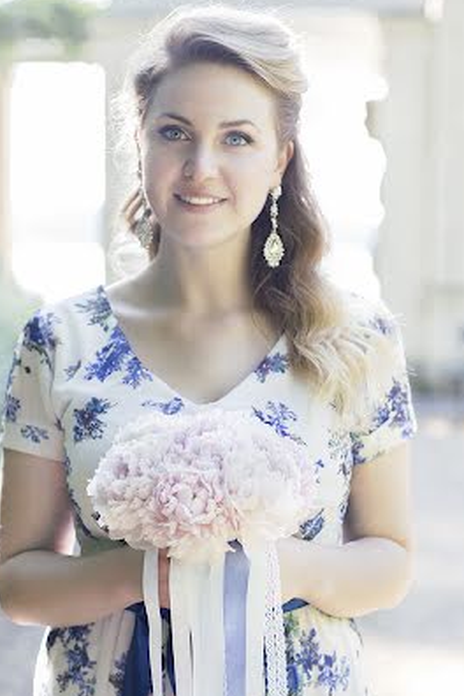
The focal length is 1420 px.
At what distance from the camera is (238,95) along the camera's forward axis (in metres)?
2.18

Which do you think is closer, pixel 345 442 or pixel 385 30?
pixel 345 442

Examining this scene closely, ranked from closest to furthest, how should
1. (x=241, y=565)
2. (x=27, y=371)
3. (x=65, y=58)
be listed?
(x=241, y=565)
(x=27, y=371)
(x=65, y=58)

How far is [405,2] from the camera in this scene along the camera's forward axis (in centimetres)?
1598

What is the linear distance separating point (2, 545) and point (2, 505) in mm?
64

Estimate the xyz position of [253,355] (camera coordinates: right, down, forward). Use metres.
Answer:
(0.04, 0.01, 2.29)

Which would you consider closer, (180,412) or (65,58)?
(180,412)

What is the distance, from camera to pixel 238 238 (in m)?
2.34

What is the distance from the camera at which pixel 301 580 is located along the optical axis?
2.08m

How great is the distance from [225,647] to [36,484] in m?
0.48

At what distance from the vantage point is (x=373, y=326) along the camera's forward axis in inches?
92.3

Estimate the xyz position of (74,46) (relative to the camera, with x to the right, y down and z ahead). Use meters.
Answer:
(-1.46, -2.79, 13.29)

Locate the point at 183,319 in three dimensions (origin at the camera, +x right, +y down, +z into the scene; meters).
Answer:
(-0.08, -0.05, 2.32)

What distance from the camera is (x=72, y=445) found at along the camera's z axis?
7.20 ft

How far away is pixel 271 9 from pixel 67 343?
0.72 m

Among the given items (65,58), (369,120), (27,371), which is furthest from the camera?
(369,120)

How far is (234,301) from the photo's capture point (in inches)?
93.3

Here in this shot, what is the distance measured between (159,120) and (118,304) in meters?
0.34

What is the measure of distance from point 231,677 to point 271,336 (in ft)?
2.01

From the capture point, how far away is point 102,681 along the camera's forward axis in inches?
85.7

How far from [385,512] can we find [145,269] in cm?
58

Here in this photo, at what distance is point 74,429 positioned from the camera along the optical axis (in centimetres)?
220

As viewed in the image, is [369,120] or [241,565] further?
[369,120]
